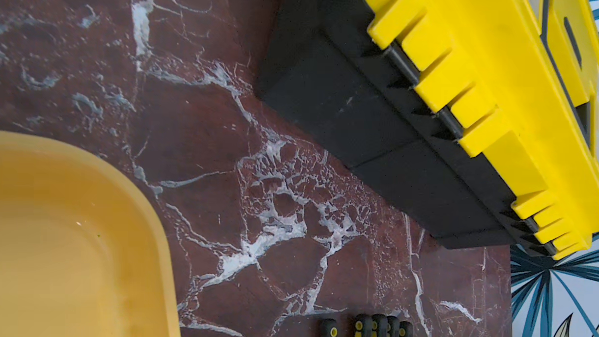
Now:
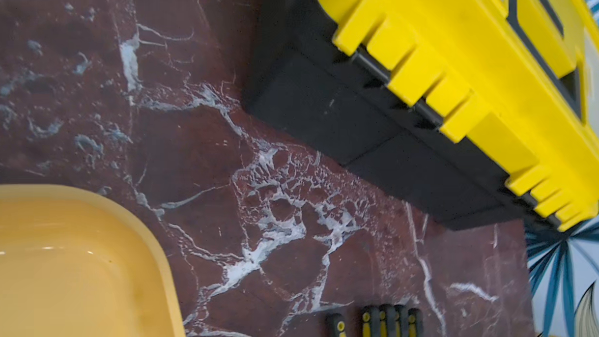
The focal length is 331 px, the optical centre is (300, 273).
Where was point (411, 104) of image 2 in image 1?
[435, 110]
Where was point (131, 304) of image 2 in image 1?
[118, 286]
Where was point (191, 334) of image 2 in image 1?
[180, 324]
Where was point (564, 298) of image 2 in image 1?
[542, 327]
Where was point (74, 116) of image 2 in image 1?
[75, 72]
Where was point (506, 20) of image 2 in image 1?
[540, 38]
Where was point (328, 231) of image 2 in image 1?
[328, 233]
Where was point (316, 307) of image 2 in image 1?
[310, 310]
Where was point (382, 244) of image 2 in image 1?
[379, 253]
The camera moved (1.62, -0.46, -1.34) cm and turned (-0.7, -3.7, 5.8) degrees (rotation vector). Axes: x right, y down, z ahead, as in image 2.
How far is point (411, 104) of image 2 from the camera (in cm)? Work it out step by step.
In image 1: (435, 110)
Lens distortion: small, but non-square pixels can throw off triangulation
Estimated depth ~ 21.6 cm
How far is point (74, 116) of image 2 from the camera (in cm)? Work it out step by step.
In image 1: (75, 72)
Lens distortion: small, but non-square pixels can throw off triangulation
Estimated depth ~ 22.1 cm
